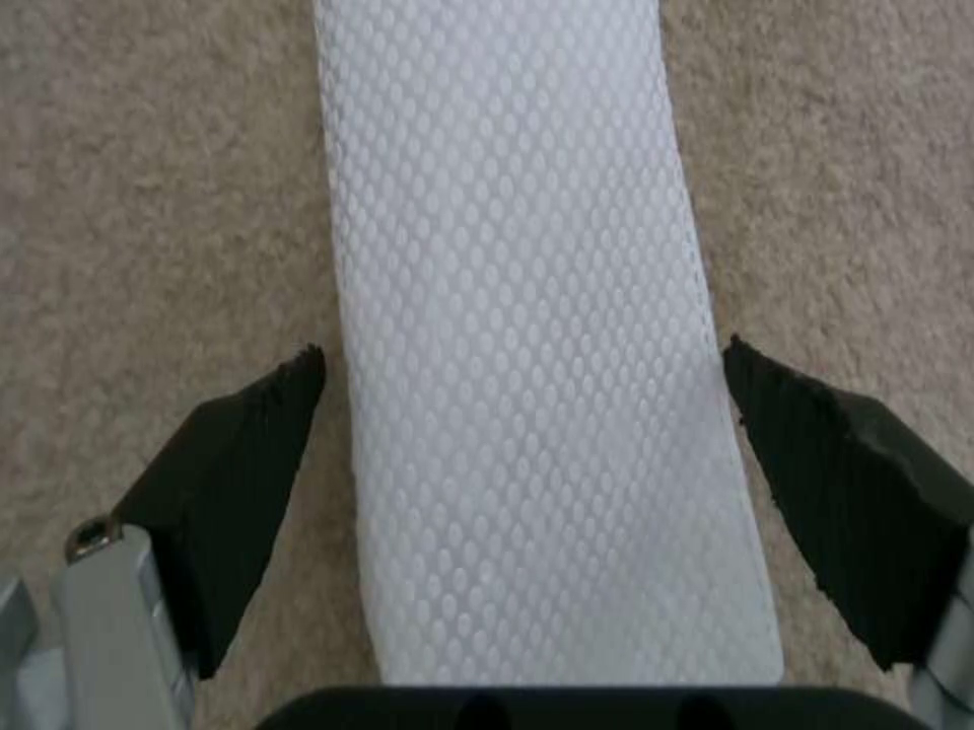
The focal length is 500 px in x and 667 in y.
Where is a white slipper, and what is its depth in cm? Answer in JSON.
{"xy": [529, 335], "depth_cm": 12.7}
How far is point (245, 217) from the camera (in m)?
0.12
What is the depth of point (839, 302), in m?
0.16
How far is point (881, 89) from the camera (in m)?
0.17
